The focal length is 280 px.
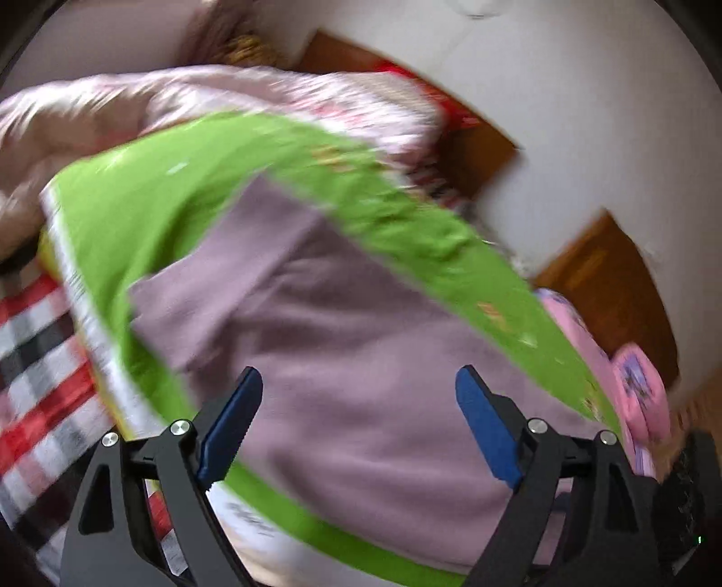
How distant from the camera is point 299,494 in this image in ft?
0.35

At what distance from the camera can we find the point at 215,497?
0.09 metres

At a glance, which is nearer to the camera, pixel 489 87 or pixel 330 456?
pixel 330 456

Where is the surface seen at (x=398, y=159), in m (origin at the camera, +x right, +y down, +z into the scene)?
(0.146, -0.518, 0.952)

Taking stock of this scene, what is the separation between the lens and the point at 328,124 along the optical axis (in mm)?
826

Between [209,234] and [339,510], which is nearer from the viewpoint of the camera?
[339,510]

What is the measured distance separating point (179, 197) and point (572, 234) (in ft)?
5.99

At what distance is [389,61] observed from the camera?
3.949 feet

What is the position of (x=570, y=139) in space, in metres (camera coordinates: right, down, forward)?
(1.178, -0.882, 1.024)

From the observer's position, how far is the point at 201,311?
132 mm

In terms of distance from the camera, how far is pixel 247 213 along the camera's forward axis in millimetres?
168

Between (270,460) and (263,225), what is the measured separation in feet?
0.45

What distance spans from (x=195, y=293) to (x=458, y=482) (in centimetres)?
18.9

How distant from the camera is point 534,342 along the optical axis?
0.37 metres

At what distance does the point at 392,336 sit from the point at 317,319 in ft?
0.18

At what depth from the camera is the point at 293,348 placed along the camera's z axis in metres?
0.15

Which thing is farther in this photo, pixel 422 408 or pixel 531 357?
pixel 531 357

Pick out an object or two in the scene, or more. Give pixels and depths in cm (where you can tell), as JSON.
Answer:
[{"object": "wooden headboard", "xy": [609, 289]}, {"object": "green sheet", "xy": [149, 194], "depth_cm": 16.4}, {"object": "pink pillow", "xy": [641, 384]}]
